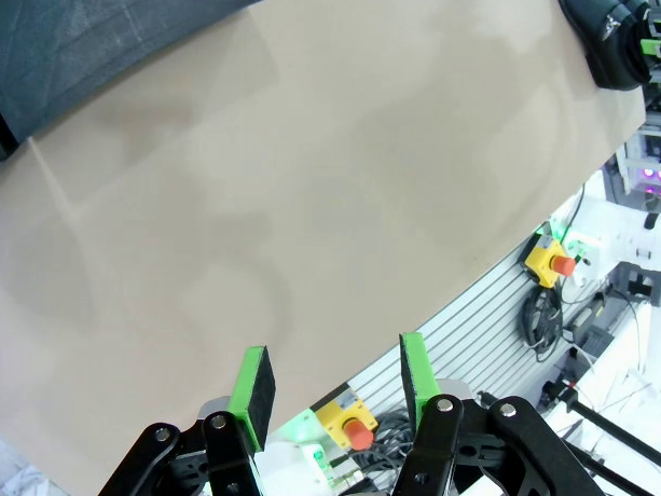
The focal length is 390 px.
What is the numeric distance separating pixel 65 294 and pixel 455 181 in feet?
1.413

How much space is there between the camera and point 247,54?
31.6 cm

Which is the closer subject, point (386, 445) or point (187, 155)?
point (187, 155)

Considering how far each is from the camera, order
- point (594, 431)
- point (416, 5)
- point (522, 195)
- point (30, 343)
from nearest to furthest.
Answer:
1. point (30, 343)
2. point (416, 5)
3. point (522, 195)
4. point (594, 431)

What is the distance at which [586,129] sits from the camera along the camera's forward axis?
1.726 feet

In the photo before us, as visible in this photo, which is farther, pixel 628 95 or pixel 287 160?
pixel 628 95

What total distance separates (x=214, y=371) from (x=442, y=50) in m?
0.427

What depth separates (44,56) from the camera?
194 millimetres

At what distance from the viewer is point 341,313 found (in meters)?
0.419

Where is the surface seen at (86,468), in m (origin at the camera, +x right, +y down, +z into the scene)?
(-0.283, 0.254, 0.339)

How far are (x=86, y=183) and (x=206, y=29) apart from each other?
16.9 cm

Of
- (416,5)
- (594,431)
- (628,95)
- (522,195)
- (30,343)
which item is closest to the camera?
(30,343)

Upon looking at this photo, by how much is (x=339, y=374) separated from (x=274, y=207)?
0.210 m

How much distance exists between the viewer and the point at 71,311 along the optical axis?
1.000 feet

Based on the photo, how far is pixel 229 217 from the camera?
34.7cm

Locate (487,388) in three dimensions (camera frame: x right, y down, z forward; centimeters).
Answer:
(34.7, 31.0, 77.8)

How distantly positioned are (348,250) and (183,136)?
7.80 inches

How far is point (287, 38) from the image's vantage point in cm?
32.5

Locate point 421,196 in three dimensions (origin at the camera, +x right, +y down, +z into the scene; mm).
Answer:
(100, -57, 424)

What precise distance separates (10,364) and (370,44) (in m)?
0.489

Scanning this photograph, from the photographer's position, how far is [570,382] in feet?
2.823

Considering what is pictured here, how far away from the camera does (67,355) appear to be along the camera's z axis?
0.310m

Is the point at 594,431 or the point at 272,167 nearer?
the point at 272,167
